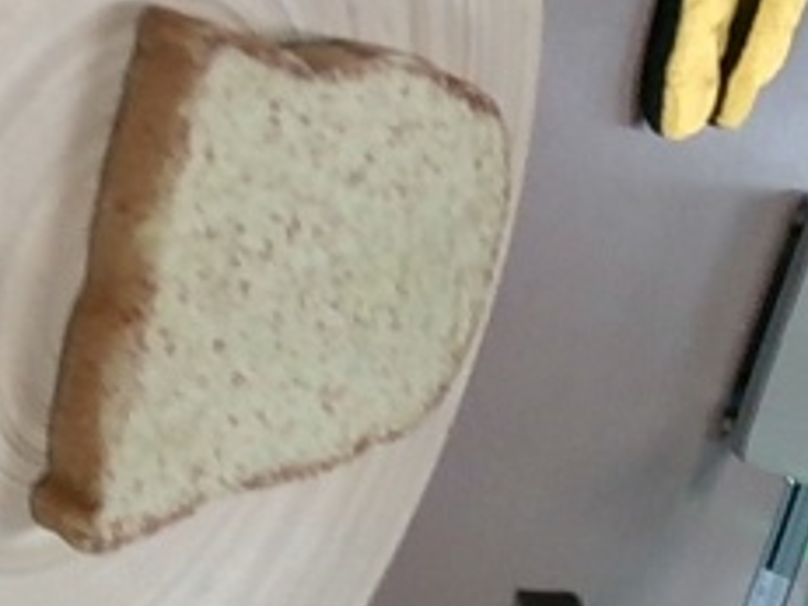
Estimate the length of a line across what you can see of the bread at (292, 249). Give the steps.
Real size ≈ 10.9 cm
Edge pixels: (239, 487), (339, 43)
Size in the image = √((339 - 239)² + (487 - 43)²) = 455 px
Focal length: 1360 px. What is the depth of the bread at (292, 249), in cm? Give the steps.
Distance from the camera = focal length × real size / size in the image = 1360 × 10.9 / 455 = 32.6 cm
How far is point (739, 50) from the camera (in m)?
0.702
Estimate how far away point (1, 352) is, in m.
0.274
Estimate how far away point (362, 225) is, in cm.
33.5
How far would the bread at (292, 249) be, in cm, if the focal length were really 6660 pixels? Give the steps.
Distance from the camera = focal length × real size / size in the image = 6660 × 10.9 / 455 = 159.5 cm
